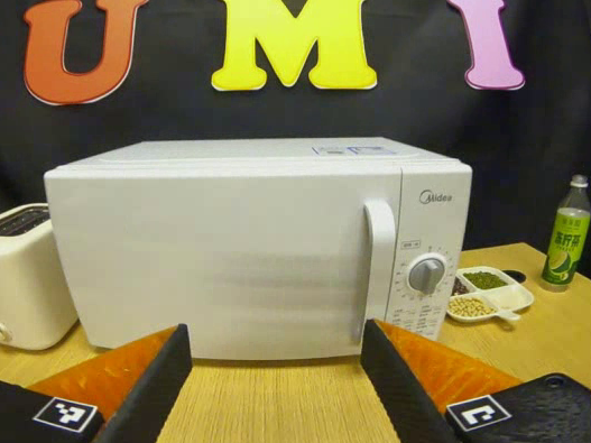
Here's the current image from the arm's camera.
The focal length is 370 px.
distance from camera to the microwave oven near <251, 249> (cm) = 30.8
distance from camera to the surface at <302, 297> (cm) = 33.0
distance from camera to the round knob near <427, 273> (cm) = 32.3
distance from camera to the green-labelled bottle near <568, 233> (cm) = 42.9
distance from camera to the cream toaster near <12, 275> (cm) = 29.3
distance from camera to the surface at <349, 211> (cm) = 30.3
